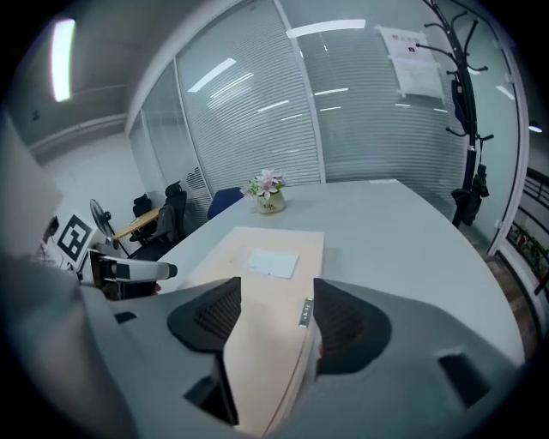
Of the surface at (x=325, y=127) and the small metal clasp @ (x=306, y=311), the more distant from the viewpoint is the surface at (x=325, y=127).
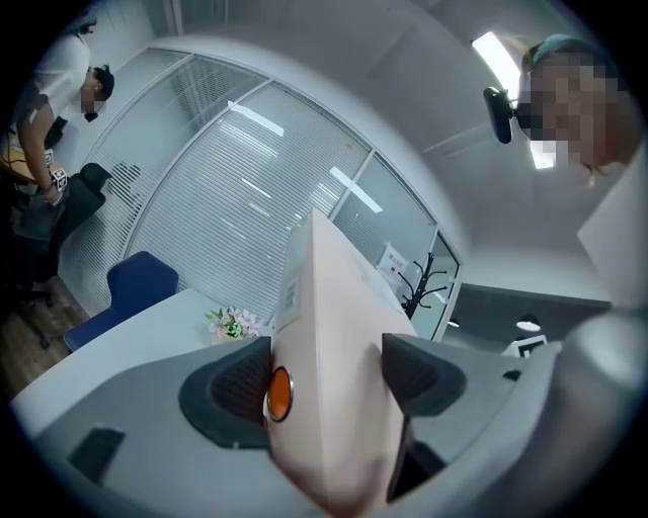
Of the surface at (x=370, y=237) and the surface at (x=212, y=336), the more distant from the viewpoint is the surface at (x=370, y=237).
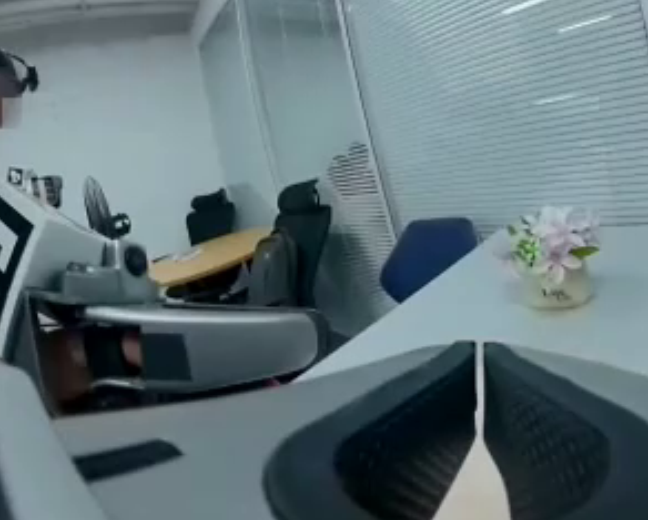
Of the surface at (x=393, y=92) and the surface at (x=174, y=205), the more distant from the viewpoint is the surface at (x=174, y=205).
